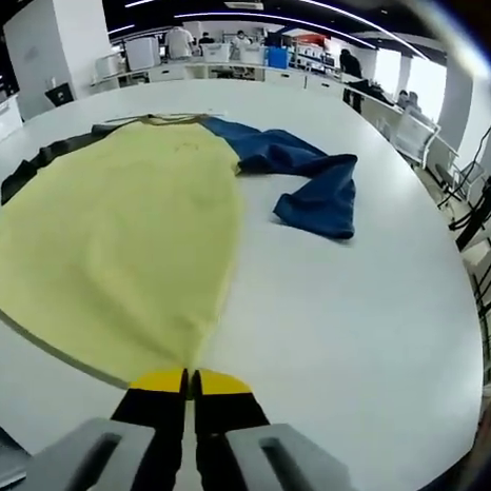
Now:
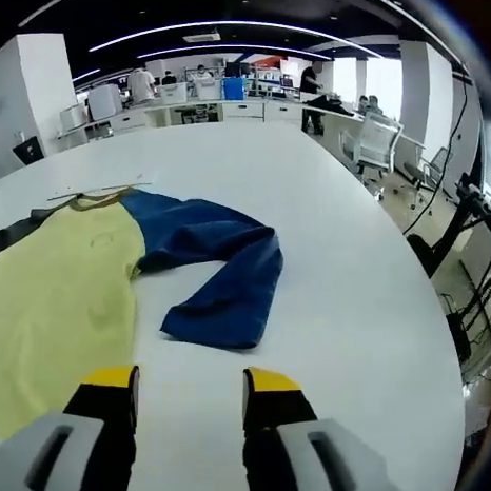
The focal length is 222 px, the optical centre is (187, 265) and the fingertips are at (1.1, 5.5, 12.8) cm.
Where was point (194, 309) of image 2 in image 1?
[299, 201]
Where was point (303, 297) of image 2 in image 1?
[374, 217]
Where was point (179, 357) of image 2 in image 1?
[290, 237]
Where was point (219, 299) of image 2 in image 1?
[316, 200]
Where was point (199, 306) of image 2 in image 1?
[303, 200]
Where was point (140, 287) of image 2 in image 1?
[241, 183]
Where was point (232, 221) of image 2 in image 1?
[309, 151]
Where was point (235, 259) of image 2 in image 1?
[327, 173]
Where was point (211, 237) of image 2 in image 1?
[296, 157]
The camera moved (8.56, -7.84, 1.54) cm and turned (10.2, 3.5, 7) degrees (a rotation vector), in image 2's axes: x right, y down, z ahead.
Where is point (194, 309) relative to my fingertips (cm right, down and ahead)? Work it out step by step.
Same point in image 1: (299, 201)
Lens distortion: too large to triangulate
Depth by eye ≈ 19.5 cm
Right of the camera = (x - centre x) · depth / focal length = (194 - 187) · 19.5 / 222 = 0.6 cm
Down from the camera = (y - centre y) · depth / focal length = (309 - 265) · 19.5 / 222 = 3.9 cm
Offset = (right, down, depth) - fingertips = (0.6, 3.9, 19.5) - (1.1, 5.5, 12.8) = (-0.5, -1.6, 6.7) cm
Between the fingers? no
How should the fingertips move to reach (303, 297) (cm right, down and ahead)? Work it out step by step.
Same point in image 1: (374, 217)
Lens distortion: too large to triangulate
Depth by eye ≈ 19.6 cm
Right of the camera ≈ 11.4 cm
Down from the camera ≈ 3.1 cm
Offset = (right, down, depth) - fingertips = (11.4, 3.1, 19.6) - (1.1, 5.5, 12.8) = (10.3, -2.4, 6.8) cm
Between the fingers? no
